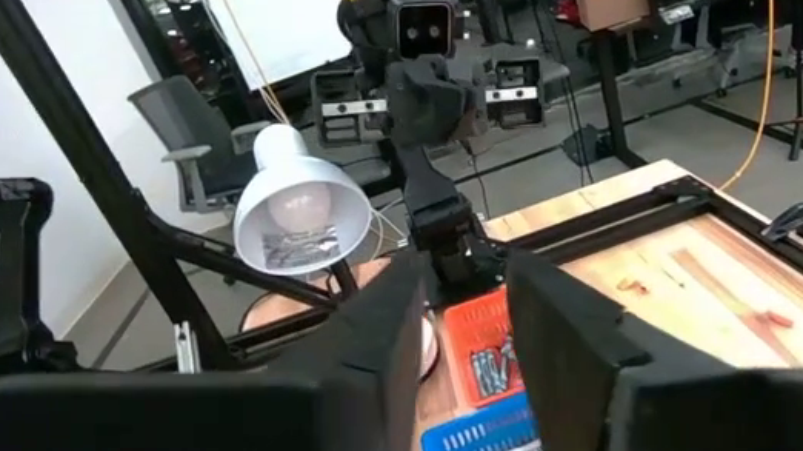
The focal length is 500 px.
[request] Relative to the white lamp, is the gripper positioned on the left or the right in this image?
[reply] right
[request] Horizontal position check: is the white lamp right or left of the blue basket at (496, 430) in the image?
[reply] left
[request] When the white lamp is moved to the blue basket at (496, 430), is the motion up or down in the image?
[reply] down
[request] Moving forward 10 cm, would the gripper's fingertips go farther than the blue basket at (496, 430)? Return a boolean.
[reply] false
